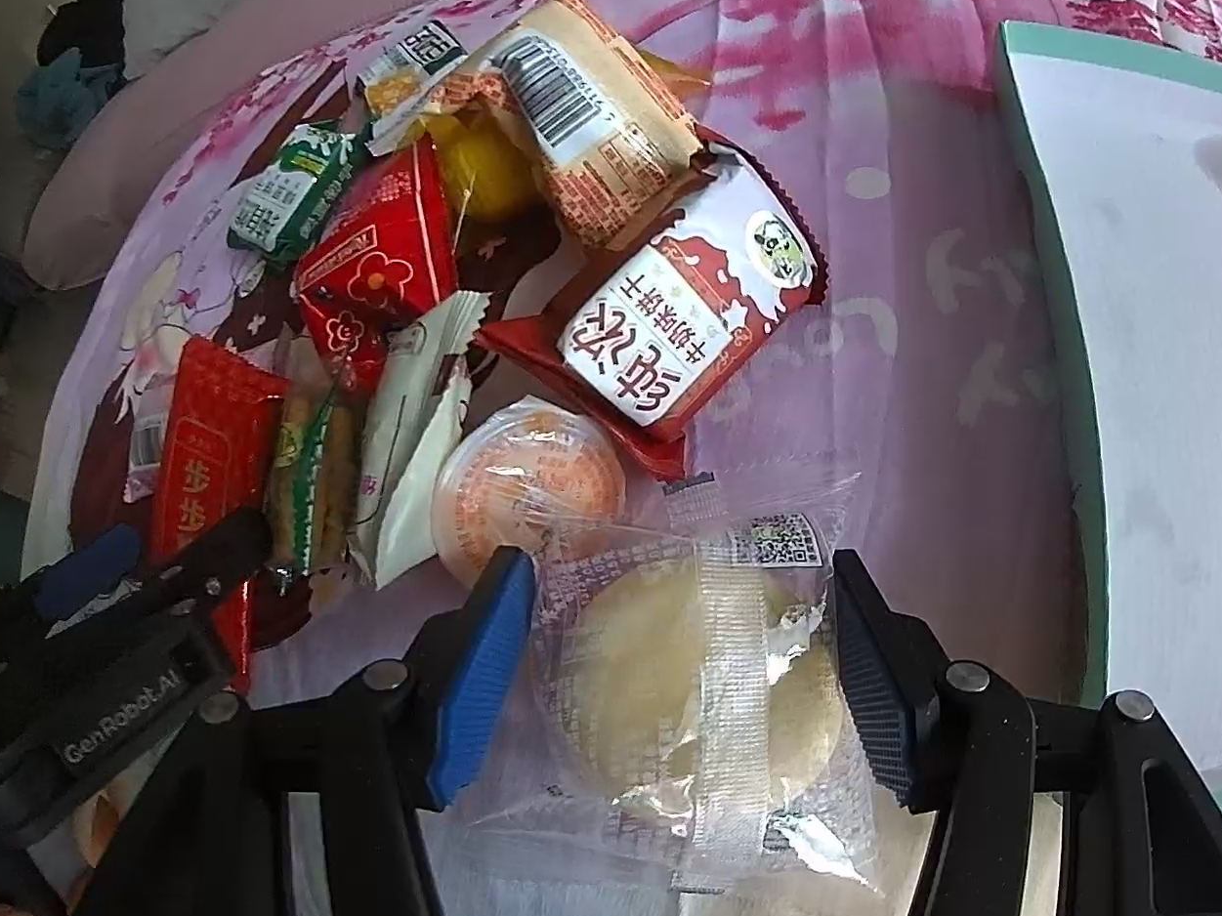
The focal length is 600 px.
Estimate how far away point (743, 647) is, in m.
0.096
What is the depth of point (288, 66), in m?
0.350
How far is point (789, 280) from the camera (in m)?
0.146
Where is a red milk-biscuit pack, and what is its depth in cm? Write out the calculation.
Location: (645, 335)
Opposite edges: (579, 405), (763, 172)
Apparent span = sqrt((763 - 579)**2 + (405 - 172)**2) = 297 px
True span ~ 7.1 cm
Depth = focal length * true span / apparent span = 600 * 7.1 / 297 = 14.3 cm
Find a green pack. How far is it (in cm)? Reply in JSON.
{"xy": [286, 203], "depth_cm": 21.5}
